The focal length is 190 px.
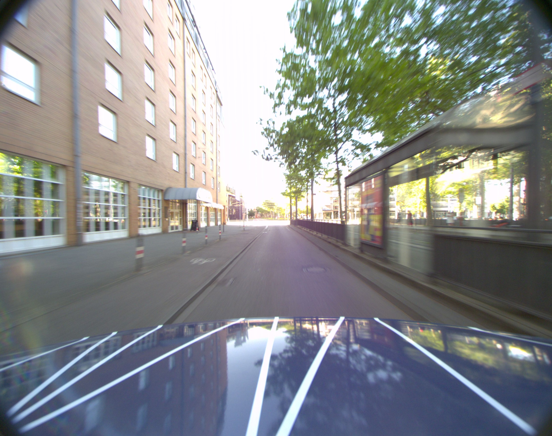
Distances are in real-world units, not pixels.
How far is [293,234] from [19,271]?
14.4 m

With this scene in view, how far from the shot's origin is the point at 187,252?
9119 mm

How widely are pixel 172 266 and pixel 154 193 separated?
13.1 m

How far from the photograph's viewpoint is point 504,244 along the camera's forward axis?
2.12 m

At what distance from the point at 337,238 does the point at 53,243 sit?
40.9 feet

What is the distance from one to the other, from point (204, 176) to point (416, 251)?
26260mm

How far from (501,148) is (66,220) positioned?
47.8ft

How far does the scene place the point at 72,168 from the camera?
359 inches

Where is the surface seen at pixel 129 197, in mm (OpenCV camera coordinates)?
(-9706, -1501, 12775)

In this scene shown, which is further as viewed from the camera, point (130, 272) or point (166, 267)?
point (166, 267)

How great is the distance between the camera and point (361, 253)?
5.68 m

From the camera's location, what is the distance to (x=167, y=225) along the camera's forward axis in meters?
17.2

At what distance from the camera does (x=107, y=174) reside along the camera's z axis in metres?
11.0

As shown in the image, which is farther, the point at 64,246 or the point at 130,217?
the point at 130,217

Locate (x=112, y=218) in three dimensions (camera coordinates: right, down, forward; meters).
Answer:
(-10.23, -0.07, 12.04)

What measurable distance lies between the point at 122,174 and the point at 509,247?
16.2m

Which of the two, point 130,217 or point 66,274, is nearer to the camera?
point 66,274

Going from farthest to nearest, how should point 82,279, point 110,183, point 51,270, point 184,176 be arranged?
point 184,176
point 110,183
point 51,270
point 82,279

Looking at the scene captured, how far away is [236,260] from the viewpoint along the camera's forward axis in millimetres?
7690

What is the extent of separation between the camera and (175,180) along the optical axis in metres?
18.6

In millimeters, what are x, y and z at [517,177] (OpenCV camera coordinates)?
(34853, -6168, 28100)

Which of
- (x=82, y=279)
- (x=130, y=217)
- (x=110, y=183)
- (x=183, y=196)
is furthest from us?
(x=183, y=196)

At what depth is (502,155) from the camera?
3.66m
